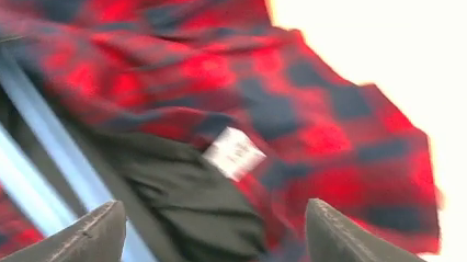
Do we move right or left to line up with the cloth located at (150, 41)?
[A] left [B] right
[A]
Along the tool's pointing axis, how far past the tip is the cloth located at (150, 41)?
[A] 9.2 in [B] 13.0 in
[A]
